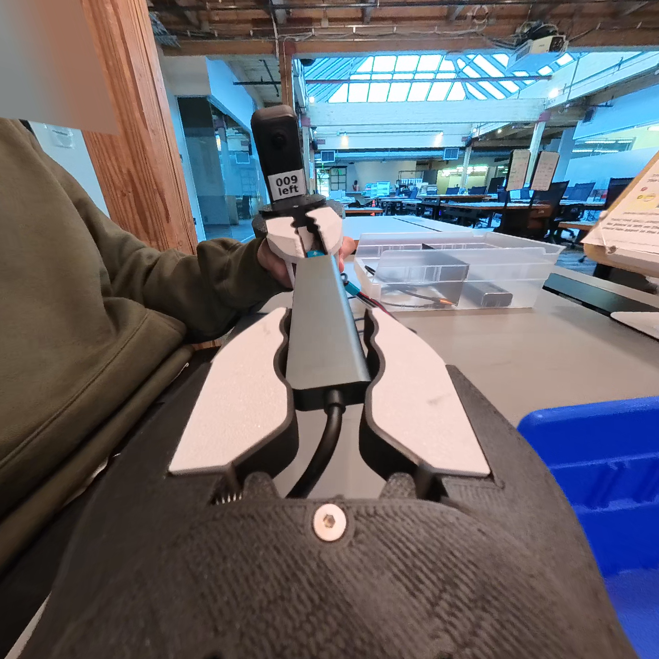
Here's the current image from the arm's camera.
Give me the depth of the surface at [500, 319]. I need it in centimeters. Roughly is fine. 43 centimeters
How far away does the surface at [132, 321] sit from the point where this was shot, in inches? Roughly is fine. 11 inches
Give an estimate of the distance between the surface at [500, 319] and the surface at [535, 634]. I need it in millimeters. 461 millimeters
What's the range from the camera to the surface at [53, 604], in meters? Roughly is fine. 0.04 meters
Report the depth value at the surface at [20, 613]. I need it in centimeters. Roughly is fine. 15 centimeters
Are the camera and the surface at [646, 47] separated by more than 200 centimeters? yep
